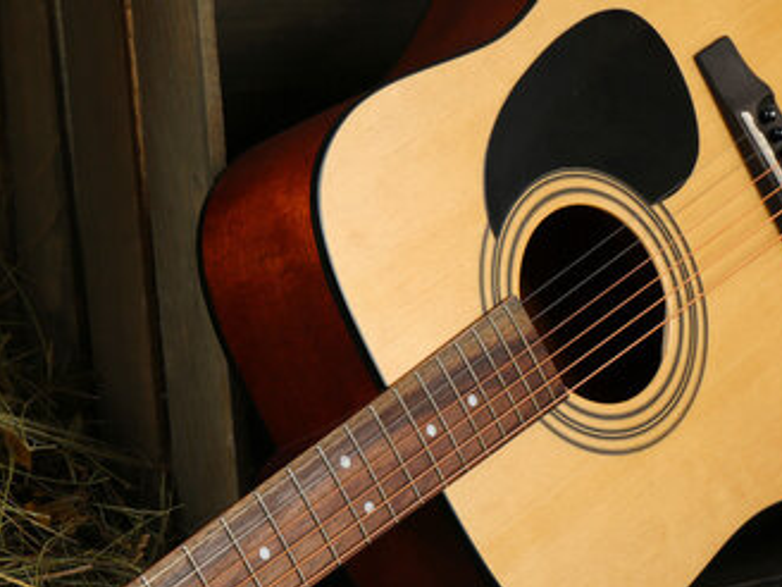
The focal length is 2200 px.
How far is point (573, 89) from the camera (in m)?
1.23
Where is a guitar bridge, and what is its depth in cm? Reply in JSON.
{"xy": [778, 168], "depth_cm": 127.8}
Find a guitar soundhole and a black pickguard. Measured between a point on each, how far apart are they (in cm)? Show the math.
Guitar soundhole: pixel (594, 301), depth ≈ 120.6 cm
Black pickguard: pixel (594, 113), depth ≈ 122.6 cm
Gap across the image ≈ 10.7 cm
Depth gap = 122.6 - 120.6 = 2.0 cm
Total distance = √(gap across the image² + depth gap²) = √(10.7² + 2.0²) = 10.9 cm
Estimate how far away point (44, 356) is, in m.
1.46
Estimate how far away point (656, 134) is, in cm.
124.8
